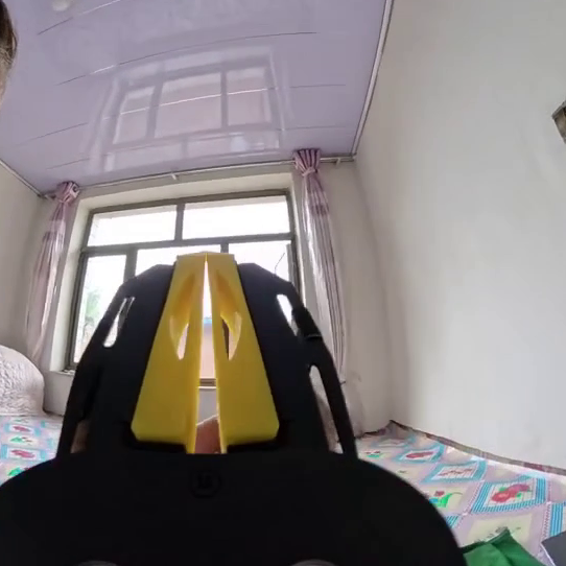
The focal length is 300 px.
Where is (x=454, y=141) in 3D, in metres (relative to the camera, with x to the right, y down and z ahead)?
(0.886, -0.663, 1.271)

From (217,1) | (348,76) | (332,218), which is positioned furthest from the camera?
(332,218)

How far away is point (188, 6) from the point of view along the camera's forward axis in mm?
1257

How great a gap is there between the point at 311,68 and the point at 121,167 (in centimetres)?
209.8

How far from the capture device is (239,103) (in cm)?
210.5

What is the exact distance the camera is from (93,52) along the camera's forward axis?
1.385 meters

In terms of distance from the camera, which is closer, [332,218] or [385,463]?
[385,463]

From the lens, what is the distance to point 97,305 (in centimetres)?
262.0

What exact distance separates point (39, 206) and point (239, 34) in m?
2.975

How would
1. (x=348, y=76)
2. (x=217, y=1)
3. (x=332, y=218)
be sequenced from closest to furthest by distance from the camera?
1. (x=217, y=1)
2. (x=348, y=76)
3. (x=332, y=218)

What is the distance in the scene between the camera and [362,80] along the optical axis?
1943 mm

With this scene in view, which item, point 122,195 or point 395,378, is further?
point 122,195

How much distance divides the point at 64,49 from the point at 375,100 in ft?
7.665

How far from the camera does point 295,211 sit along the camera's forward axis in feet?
9.215

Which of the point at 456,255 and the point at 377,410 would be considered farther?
the point at 377,410

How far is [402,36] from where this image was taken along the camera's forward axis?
4.473 ft

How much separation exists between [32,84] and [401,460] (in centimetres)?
365.1

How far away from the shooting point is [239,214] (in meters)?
2.985

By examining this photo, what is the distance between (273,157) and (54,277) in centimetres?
255.2

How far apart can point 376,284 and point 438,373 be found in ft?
3.284

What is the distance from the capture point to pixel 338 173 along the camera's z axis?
276.5 centimetres

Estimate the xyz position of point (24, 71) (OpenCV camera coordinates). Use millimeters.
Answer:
(-1863, -1622, 1295)

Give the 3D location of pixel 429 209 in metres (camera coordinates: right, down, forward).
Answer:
(0.876, -0.409, 1.638)
